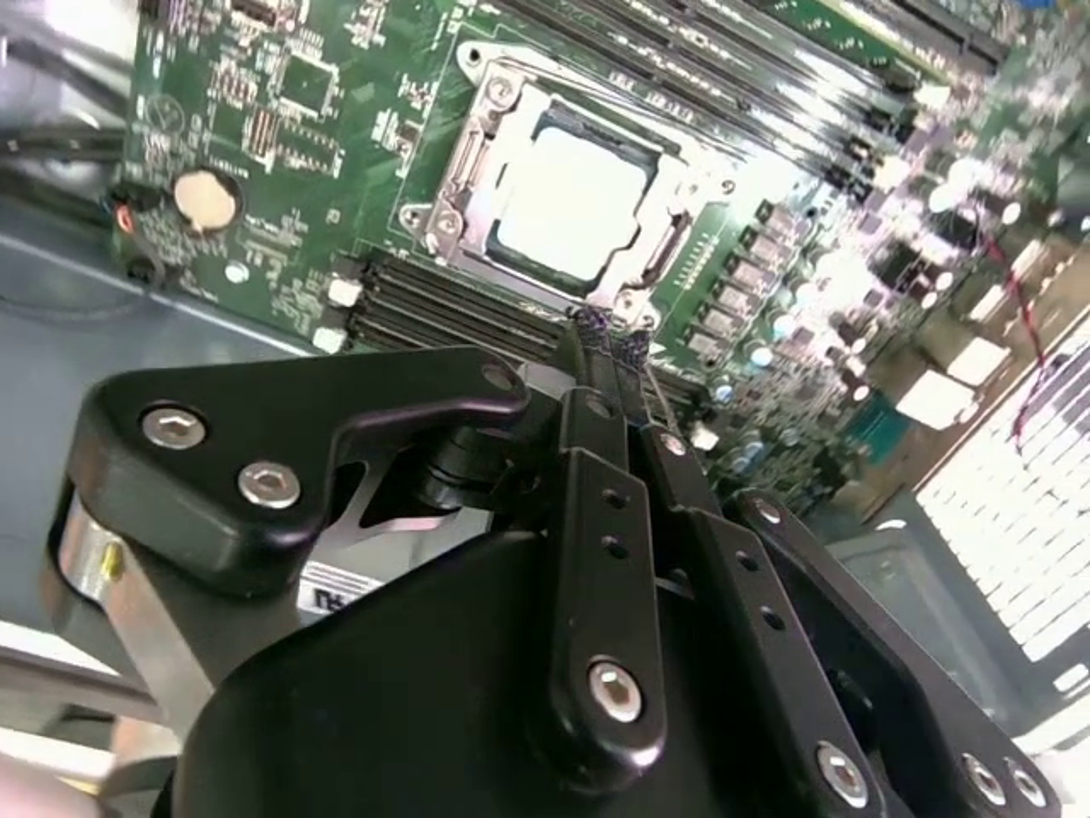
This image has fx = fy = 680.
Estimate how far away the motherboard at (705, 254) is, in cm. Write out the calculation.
True size ≈ 31.9 cm
Opposite edges: (121, 254), (1031, 254)
Apparent size = 1031 − 121 = 910 px
Depth = focal length × true size ÷ apparent size = 680 × 31.9 ÷ 910 = 23.8 cm
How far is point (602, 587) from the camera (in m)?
0.074
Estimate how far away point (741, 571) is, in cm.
8.9
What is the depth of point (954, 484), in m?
0.241
